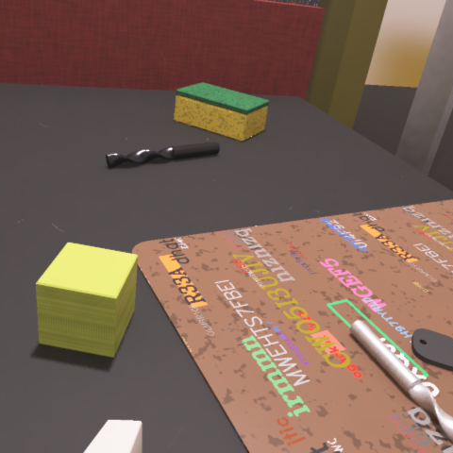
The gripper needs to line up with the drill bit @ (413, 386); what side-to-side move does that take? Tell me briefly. Maybe 5.6 cm to the right.
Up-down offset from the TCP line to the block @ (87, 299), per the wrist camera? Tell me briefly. I'd say 1.2 cm up.
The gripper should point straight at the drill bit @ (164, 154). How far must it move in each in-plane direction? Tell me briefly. Roughly 9.5 cm to the left and 8.8 cm up.
